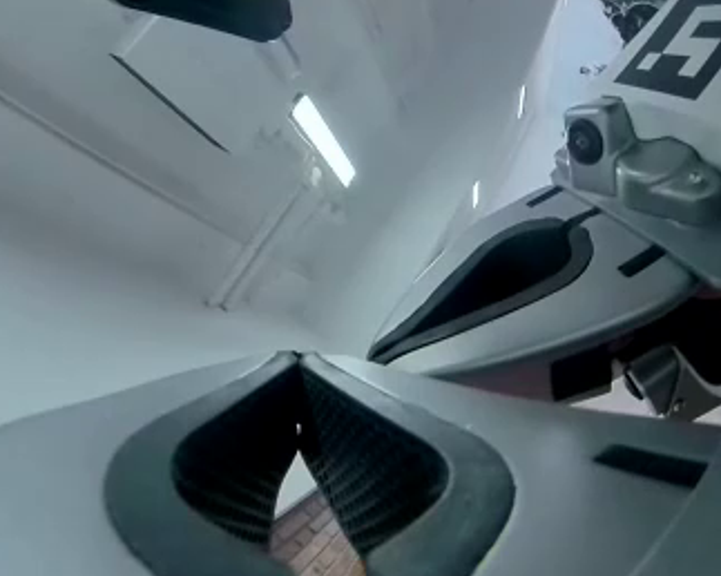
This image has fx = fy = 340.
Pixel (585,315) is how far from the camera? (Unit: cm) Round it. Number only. 9
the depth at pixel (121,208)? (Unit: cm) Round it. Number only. 163
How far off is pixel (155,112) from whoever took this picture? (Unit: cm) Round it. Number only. 151
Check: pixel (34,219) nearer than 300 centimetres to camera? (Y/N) Y
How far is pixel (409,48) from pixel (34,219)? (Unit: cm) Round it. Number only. 372
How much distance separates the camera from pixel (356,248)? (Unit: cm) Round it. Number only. 408
